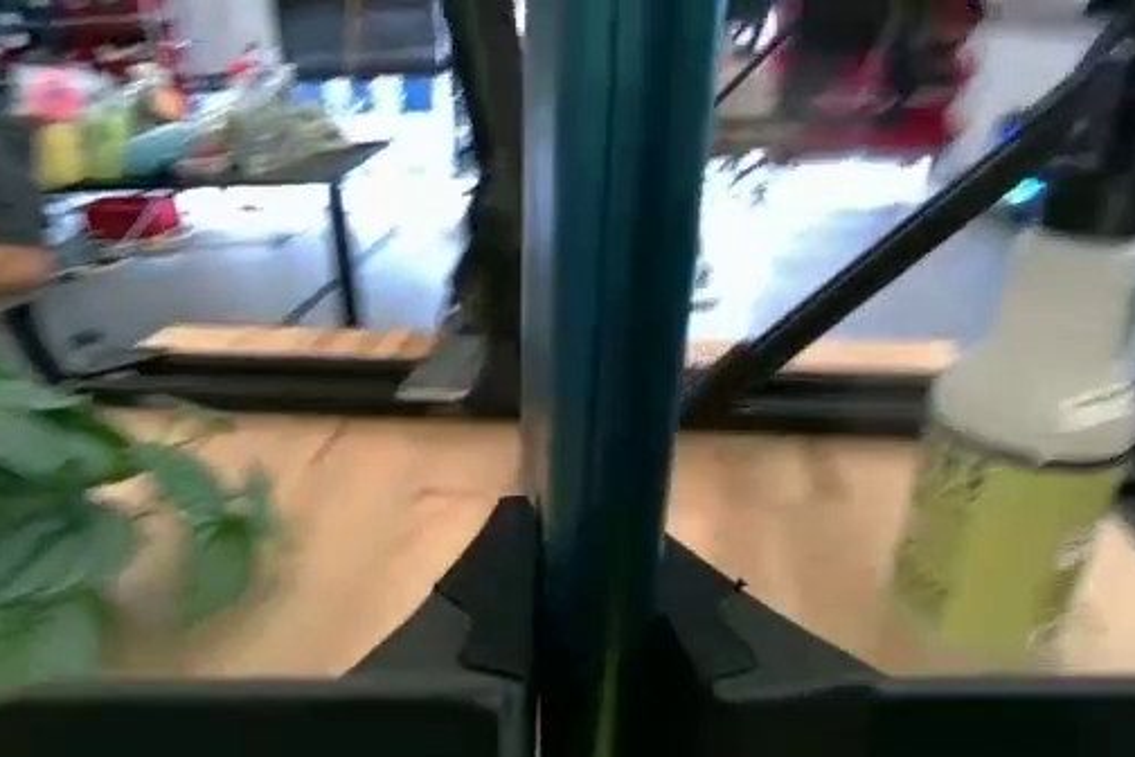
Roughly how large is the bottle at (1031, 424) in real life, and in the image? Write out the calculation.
Real size ≈ 17.8 cm
Edges: (940, 636), (1112, 239)
Size in pixels = √((1112 - 940)² + (636 - 239)²) = 433 px
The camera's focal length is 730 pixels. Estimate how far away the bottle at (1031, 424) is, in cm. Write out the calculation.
Depth = focal length · real size / size in pixels = 730 · 17.8 / 433 = 30.0 cm
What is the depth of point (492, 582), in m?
0.077
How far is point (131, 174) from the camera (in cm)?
189.1
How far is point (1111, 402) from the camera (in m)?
0.270
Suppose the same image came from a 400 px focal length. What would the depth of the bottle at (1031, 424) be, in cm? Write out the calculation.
Depth = focal length · real size / size in pixels = 400 · 17.8 / 433 = 16.4 cm
